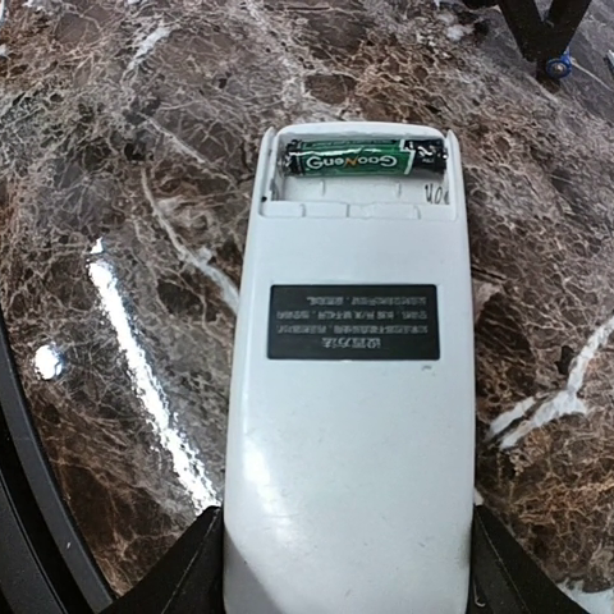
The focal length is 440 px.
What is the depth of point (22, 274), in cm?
11.2
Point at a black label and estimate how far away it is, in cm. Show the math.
Pixel: (319, 322)
Edges: (269, 322), (438, 322)
Apparent size = 438 - 269 = 169 px
Physical size ≈ 3.7 cm
Distance = focal length · physical size / apparent size = 440 · 3.7 / 169 = 9.6 cm
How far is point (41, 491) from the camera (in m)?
0.095
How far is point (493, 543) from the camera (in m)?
0.075
